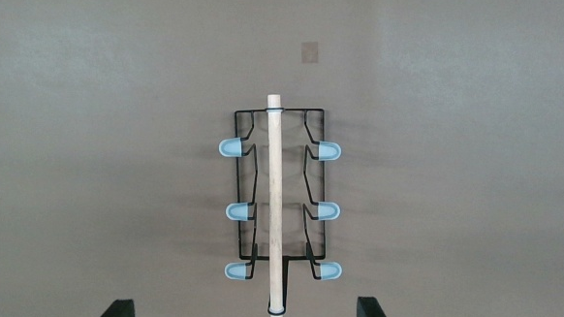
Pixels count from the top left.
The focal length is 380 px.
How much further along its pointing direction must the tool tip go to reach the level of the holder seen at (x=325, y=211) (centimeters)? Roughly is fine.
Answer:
Approx. 26 centimeters.
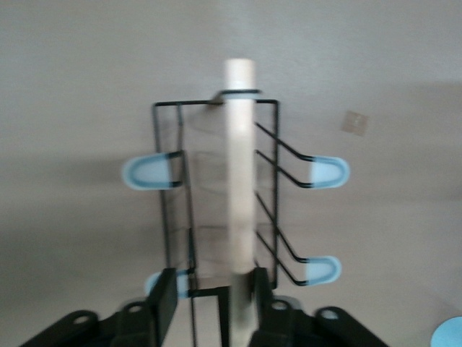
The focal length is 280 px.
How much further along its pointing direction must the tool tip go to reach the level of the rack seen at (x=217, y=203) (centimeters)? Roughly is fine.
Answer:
Approx. 16 centimeters.
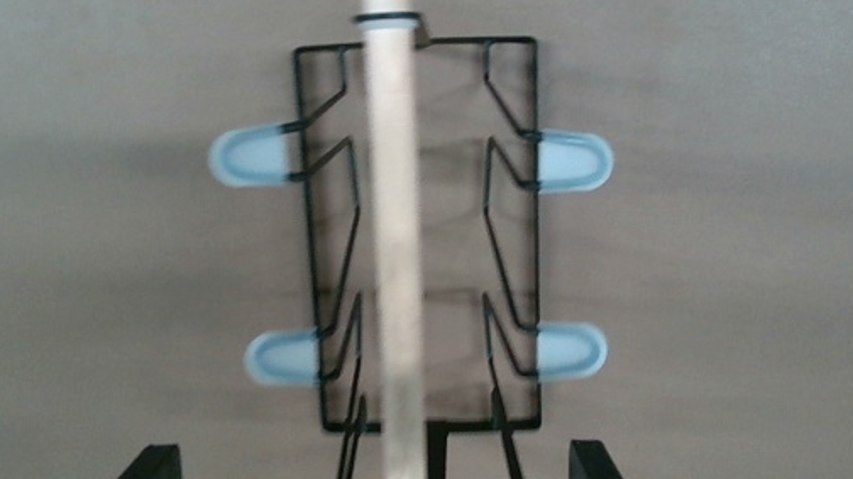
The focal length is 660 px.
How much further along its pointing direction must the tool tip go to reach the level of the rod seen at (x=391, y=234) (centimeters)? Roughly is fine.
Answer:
Approx. 4 centimeters.
